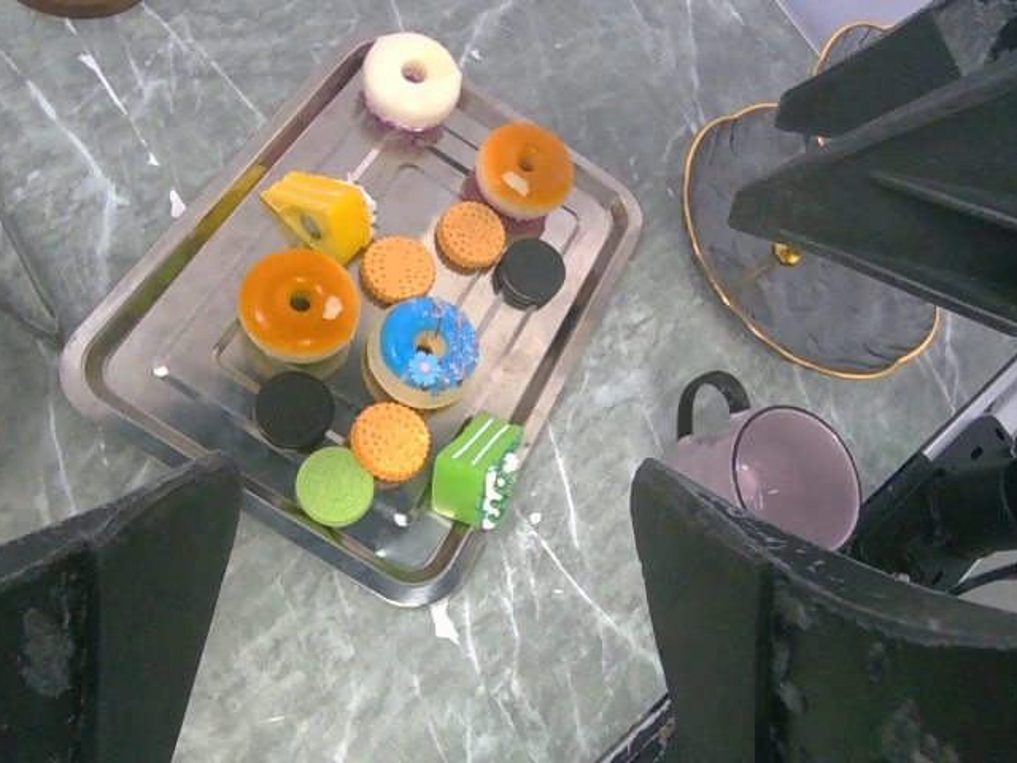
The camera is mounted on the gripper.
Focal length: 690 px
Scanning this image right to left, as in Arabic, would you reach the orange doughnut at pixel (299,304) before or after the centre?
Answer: After
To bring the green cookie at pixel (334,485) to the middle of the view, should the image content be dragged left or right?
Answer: Right
